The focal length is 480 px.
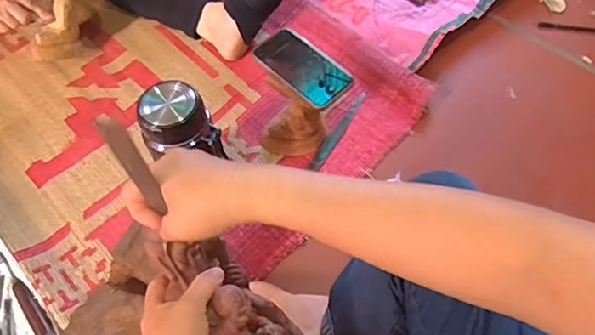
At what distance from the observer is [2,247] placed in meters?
0.711

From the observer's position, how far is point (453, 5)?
968mm

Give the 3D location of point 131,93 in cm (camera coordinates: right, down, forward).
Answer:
(-30.8, -13.6, 88.7)

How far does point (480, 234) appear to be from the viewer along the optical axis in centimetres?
30.6

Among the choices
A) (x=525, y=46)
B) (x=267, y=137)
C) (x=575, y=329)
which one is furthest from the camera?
(x=525, y=46)

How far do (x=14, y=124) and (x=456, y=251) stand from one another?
32.69 inches

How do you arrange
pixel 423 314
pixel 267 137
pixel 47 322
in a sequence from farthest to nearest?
pixel 267 137 → pixel 47 322 → pixel 423 314

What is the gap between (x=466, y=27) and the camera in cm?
91.0

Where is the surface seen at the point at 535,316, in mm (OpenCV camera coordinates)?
(156, 97, 313)

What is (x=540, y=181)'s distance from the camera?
0.820 metres

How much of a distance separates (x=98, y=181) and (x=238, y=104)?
0.277 metres

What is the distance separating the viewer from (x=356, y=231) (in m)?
0.336

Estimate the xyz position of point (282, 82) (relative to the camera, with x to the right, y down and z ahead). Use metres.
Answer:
(-0.021, -0.120, 0.677)

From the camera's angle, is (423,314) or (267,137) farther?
(267,137)

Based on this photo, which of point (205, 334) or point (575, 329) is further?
point (205, 334)

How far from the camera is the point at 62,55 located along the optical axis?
89.5cm

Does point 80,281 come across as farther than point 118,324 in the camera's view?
Yes

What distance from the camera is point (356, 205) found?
329mm

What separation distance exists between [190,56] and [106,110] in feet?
0.626

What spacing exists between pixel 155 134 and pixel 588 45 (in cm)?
82.8

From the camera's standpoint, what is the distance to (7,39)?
3.189ft

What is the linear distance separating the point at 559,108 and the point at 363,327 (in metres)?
0.624

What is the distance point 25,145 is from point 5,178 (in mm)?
71
